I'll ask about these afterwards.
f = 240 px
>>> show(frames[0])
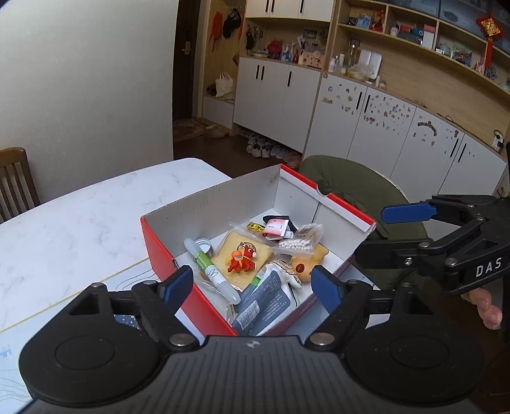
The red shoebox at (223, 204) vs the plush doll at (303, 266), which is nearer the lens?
The plush doll, it seems.

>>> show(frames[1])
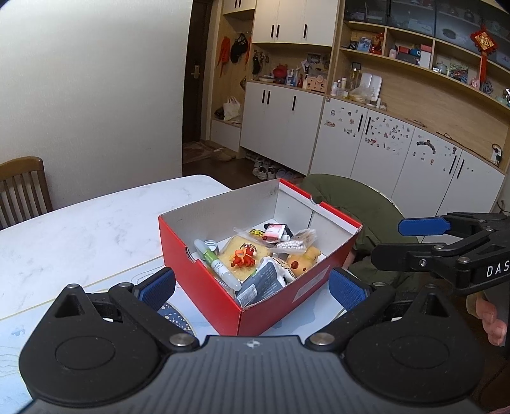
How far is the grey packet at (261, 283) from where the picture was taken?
It's roughly 313 mm from the lens.

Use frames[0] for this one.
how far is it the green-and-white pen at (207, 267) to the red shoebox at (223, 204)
My estimate is 120 mm.

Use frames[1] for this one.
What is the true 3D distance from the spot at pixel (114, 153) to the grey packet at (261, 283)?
Best guess: 1191 mm.

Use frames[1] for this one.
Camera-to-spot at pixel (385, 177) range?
1674 mm from the camera.

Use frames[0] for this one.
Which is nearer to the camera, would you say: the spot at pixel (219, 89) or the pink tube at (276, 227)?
The pink tube at (276, 227).

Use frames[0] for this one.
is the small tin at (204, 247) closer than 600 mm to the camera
yes

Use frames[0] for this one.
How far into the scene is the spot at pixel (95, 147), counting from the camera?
That's 1010 mm.

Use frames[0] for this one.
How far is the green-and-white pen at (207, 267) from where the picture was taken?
About 317 mm from the camera.

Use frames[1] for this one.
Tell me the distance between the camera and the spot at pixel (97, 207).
Roughly 518 mm from the viewpoint.

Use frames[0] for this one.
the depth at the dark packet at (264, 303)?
Close to 264 mm.

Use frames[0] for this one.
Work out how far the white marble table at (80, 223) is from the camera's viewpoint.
Looks like 398 mm.

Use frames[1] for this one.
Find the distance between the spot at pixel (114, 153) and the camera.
I'd estimate 1120 mm.

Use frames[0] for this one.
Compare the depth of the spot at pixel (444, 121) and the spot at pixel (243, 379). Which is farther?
The more distant is the spot at pixel (444, 121).

